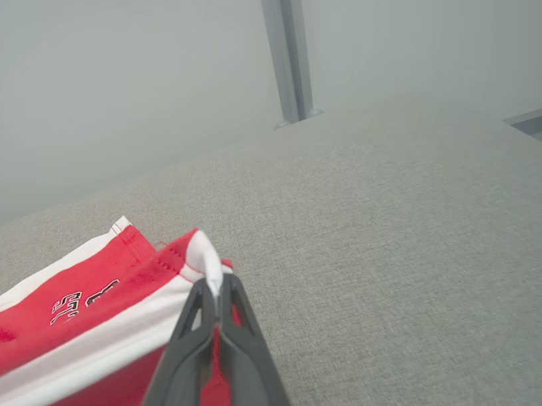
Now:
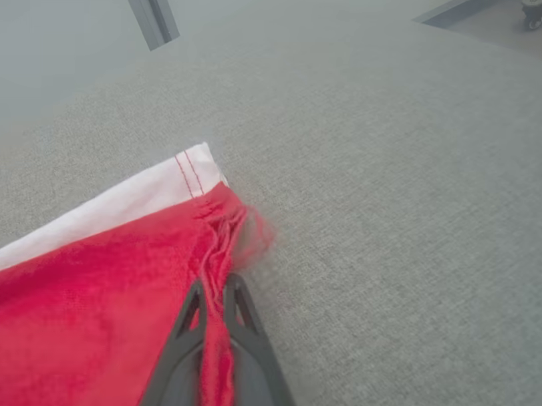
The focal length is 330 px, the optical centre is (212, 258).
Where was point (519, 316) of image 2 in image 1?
out of view
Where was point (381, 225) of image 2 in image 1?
[492, 402]
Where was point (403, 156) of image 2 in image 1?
[527, 334]
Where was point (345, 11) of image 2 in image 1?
[493, 140]
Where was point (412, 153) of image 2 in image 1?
[537, 334]
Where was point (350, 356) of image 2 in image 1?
out of view
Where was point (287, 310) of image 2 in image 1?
out of view
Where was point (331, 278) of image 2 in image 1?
out of view
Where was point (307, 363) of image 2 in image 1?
out of view
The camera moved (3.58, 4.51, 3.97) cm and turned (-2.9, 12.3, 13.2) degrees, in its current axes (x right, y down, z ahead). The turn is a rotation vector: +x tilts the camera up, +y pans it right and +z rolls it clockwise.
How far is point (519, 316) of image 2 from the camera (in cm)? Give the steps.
Match in image 1: out of view, so can't triangulate
Estimated depth ~ 10.7 cm
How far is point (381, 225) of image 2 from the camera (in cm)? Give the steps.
Match in image 1: (492, 402)
Lens distortion: too large to triangulate
Estimated depth ~ 13.8 cm
